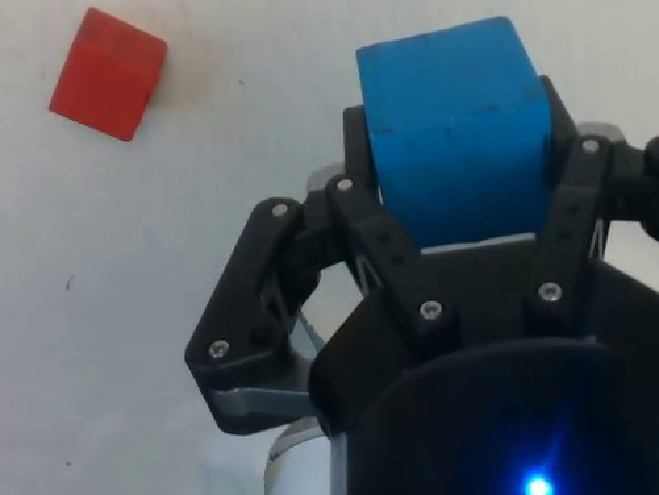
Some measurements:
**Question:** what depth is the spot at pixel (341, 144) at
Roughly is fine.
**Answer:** 55cm

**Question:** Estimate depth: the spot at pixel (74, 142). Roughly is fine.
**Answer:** 54cm

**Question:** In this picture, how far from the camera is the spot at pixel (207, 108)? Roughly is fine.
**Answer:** 53cm

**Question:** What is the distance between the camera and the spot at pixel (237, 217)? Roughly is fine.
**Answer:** 58cm

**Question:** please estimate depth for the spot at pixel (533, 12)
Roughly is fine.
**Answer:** 50cm

